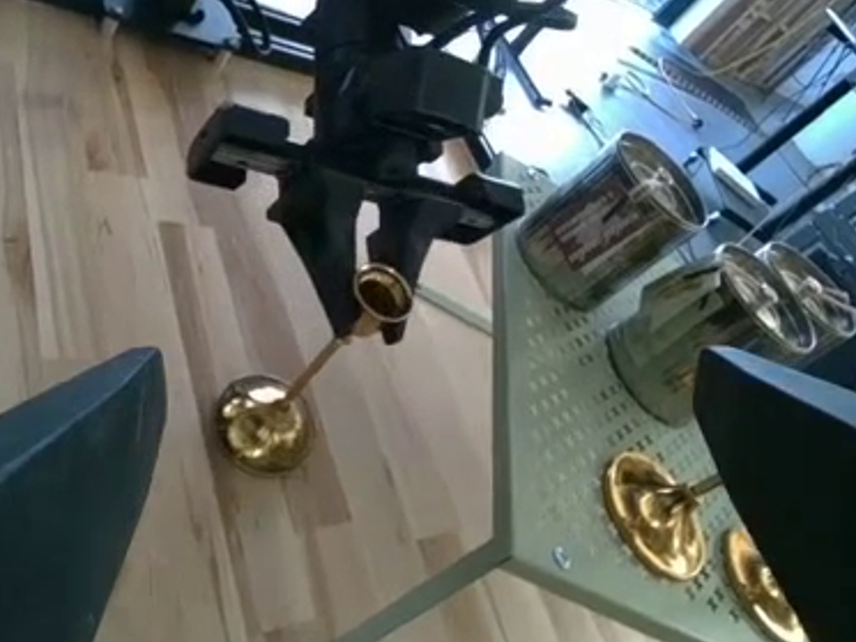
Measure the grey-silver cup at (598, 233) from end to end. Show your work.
Actual size ≈ 11.4 cm
Endpoints: (541, 284), (678, 165)
Apparent size = √((678 - 541)² + (284 - 165)²) = 181 px
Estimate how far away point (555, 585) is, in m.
0.328
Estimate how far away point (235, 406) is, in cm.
45.6
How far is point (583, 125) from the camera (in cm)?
350.1
